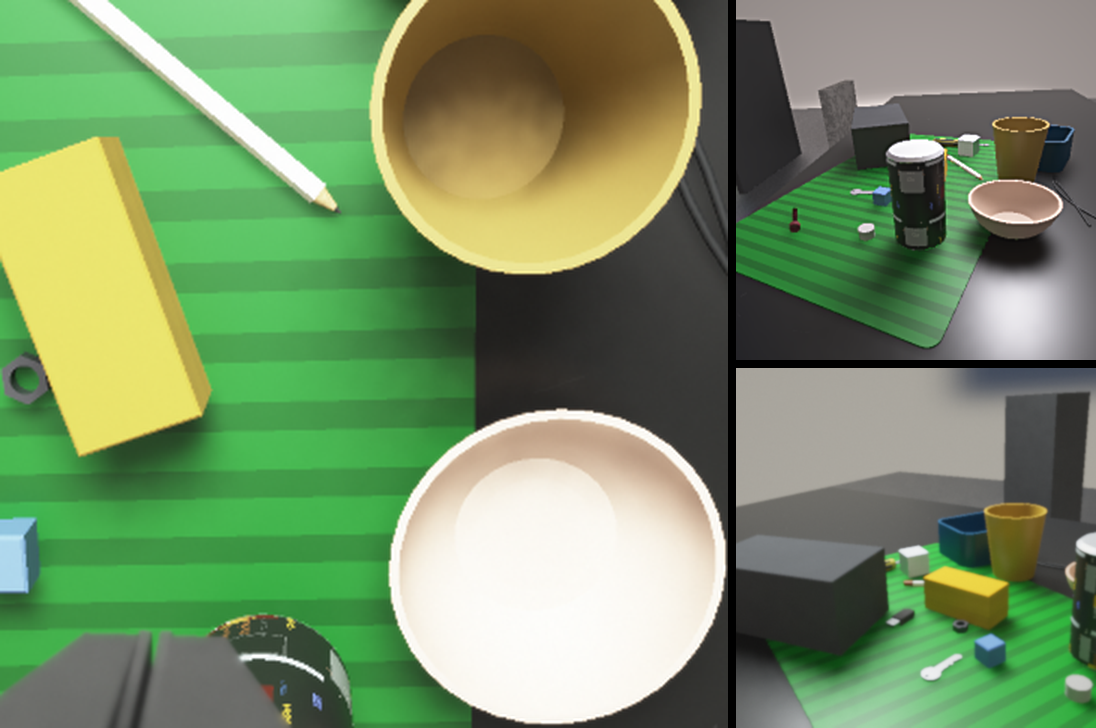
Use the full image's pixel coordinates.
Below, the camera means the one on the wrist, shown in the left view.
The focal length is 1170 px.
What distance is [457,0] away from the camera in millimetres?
344

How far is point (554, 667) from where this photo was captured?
16.98 inches

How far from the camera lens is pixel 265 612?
445 millimetres

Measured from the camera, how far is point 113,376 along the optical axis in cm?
38.2

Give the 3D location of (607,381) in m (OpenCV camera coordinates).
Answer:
(0.088, 0.007, 0.437)

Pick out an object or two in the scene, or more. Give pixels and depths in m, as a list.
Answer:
- pencil [173, 73]: 0.400 m
- block [94, 294]: 0.376 m
- cup [535, 105]: 0.412 m
- bowl [557, 565]: 0.443 m
- nut [16, 388]: 0.419 m

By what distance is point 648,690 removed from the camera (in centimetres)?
41.2

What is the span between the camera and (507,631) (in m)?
0.440

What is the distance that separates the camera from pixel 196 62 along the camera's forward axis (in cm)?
40.7

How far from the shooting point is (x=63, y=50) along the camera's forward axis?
0.404 meters
